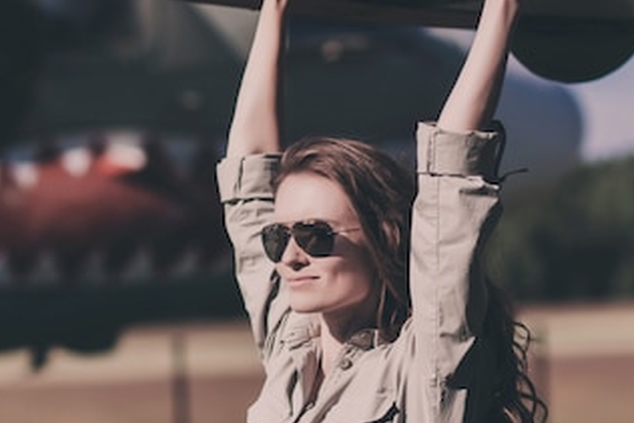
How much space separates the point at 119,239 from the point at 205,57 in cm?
119

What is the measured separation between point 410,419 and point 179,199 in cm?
714

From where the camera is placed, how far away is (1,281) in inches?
416

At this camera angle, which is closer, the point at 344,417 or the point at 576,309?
the point at 344,417

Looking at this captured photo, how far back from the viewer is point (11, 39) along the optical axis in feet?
34.6

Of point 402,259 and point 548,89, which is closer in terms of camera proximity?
point 402,259

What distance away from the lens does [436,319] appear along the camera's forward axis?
3.37m

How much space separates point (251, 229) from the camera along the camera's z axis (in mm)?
3999

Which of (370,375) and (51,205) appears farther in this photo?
(51,205)

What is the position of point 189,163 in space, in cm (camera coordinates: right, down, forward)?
(-73, -28, 1053)

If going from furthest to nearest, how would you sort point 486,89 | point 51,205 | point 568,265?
point 568,265, point 51,205, point 486,89

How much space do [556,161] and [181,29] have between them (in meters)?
2.55

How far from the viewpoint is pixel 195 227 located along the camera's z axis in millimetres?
10504

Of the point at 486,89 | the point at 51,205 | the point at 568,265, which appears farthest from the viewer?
the point at 568,265

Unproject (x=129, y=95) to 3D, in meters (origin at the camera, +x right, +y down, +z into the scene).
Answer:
(-1.09, -0.68, 10.62)

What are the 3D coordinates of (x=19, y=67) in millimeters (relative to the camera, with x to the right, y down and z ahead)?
(-1720, -834, 10573)

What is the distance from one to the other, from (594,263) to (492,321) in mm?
37152

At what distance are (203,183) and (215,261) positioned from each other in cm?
49

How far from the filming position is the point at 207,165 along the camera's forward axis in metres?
10.6

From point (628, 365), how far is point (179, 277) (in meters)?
19.2

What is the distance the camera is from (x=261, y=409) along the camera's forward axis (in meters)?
3.63

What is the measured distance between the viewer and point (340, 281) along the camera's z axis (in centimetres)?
360

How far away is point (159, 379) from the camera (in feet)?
102
